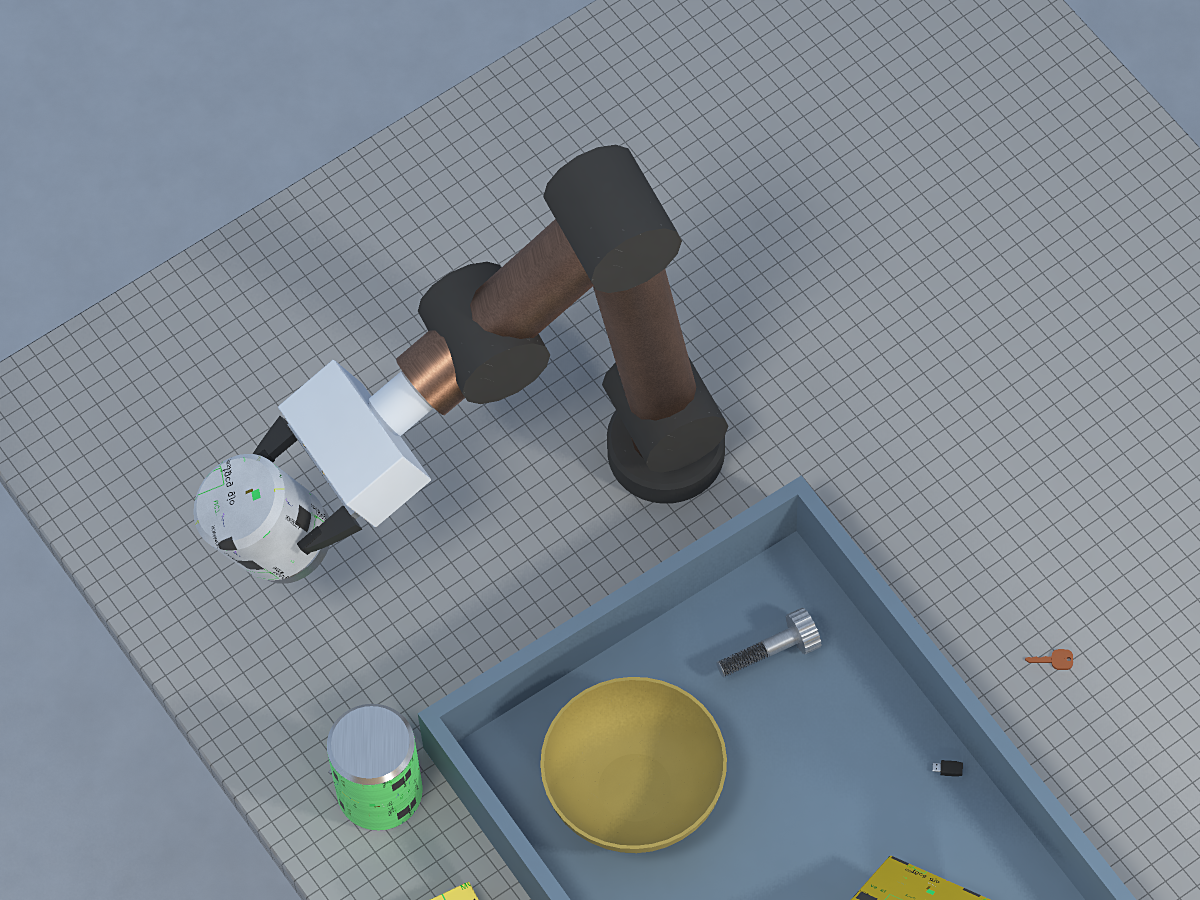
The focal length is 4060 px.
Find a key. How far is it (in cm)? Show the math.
Position in the image: (1055, 659)
Endpoints: (1025, 659), (1072, 659)
Size in pixels = 1072 − 1025 = 47 px
Physical size ≈ 4.1 cm
Depth = focal length × physical size / size in pixels = 4060 × 4.1 / 47 = 354.2 cm
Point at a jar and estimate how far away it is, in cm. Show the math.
Position in the image: (259, 518)
Endpoints: (206, 477), (319, 562)
Size in pixels = √((319 − 206)² + (562 − 477)²) = 141 px
Physical size ≈ 12.1 cm
Depth = focal length × physical size / size in pixels = 4060 × 12.1 / 141 = 348.4 cm
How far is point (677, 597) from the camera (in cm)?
356.1
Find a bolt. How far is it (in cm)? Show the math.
Position in the image: (776, 643)
Endpoints: (720, 672), (814, 625)
Size in pixels = √((814 − 720)² + (672 − 625)²) = 105 px
Physical size ≈ 9.2 cm
Depth = focal length × physical size / size in pixels = 4060 × 9.2 / 105 = 355.7 cm
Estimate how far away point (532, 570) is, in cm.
359.7
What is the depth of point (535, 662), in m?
3.48
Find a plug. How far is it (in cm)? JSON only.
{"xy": [948, 768], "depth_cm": 348.8}
